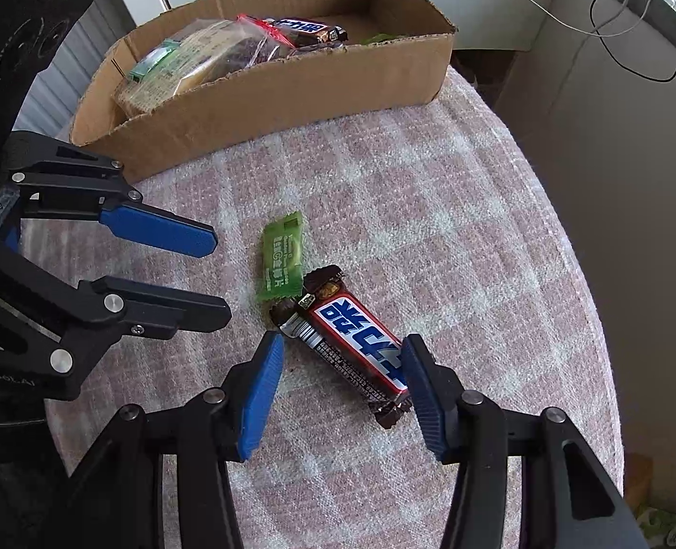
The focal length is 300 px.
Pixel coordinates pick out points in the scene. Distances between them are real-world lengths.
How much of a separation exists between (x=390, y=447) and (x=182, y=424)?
107mm

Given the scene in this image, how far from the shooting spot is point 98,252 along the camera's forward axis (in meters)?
0.16

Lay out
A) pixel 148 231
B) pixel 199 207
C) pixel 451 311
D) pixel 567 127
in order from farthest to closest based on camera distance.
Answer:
pixel 567 127
pixel 199 207
pixel 451 311
pixel 148 231

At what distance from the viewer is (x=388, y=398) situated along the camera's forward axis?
12.1cm

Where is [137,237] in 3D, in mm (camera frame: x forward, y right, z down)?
(114, -94, -16)

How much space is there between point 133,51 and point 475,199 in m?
0.34

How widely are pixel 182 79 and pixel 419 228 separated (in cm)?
18.3

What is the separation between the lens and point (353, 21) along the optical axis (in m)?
0.21

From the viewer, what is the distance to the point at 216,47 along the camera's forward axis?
15.2cm

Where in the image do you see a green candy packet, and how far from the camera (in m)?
(282, 260), 0.148 m

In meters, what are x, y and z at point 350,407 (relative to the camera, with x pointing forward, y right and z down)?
(0.136, 0.006, 0.066)

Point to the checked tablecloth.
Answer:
[433,192]

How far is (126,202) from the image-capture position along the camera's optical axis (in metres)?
0.10

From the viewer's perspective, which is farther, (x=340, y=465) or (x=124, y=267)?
(x=124, y=267)

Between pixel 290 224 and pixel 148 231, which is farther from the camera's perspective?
pixel 290 224

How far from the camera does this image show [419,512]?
0.12 metres

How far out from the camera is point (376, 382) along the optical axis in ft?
0.40

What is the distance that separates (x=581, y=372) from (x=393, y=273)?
14.0cm

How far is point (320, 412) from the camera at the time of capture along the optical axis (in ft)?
0.45
